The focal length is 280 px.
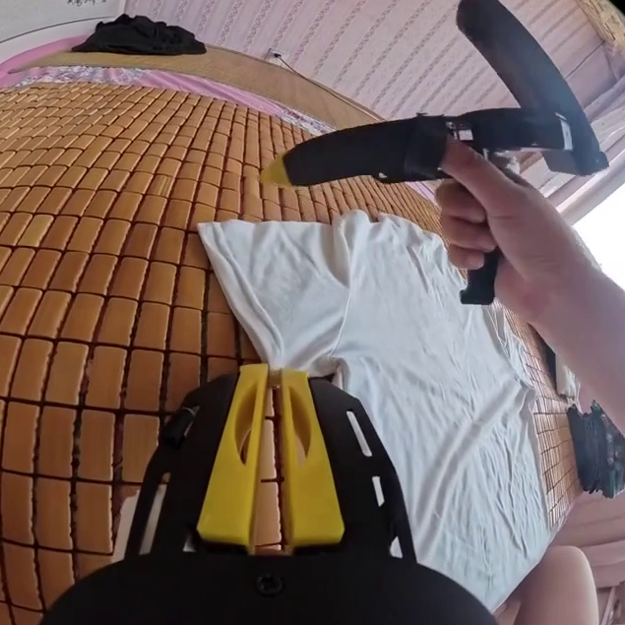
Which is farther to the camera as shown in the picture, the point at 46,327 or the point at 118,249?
the point at 118,249

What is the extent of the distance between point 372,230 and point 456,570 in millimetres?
424

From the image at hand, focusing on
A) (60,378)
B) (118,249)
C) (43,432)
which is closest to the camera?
(43,432)

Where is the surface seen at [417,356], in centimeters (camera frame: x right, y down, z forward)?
(11.9, 4.6, 29.7)

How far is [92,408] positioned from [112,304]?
0.241ft

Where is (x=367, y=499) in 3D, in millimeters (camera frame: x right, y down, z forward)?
(16, 48, 61)

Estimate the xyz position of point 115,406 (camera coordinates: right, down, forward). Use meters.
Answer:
(-0.113, 0.050, 0.126)

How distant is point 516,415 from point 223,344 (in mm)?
478

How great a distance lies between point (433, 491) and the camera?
0.685ft

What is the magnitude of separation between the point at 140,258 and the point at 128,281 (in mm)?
25

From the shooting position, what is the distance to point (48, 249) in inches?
6.02

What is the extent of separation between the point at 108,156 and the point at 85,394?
0.269 meters

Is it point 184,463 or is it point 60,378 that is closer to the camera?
point 184,463

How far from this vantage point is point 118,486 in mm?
104

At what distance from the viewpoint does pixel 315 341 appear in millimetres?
223

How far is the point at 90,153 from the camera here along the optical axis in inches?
8.88

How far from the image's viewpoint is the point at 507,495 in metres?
0.270

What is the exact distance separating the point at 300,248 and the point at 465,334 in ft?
0.967

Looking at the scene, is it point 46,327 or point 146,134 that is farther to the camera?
point 146,134

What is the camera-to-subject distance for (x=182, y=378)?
0.516 feet

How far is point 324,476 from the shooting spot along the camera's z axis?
6.7cm

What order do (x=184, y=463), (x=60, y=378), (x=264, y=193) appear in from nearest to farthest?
1. (x=184, y=463)
2. (x=60, y=378)
3. (x=264, y=193)

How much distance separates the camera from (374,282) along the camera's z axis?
326 millimetres
